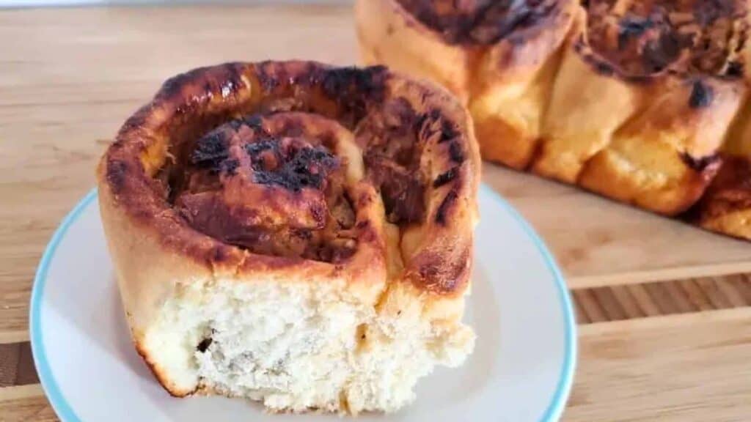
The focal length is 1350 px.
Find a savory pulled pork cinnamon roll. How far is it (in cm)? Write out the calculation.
Pixel: (292, 233)
Opposite edges: (100, 200), (470, 263)
Span in pixels = √((470 − 100)² + (263 − 200)²) = 375 px
Real span ≈ 8.8 cm
Distance = focal length × real span ÷ span in pixels = 1350 × 8.8 ÷ 375 = 31.7 cm
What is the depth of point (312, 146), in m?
0.33
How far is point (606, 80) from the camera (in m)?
0.38
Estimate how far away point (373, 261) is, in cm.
30.6
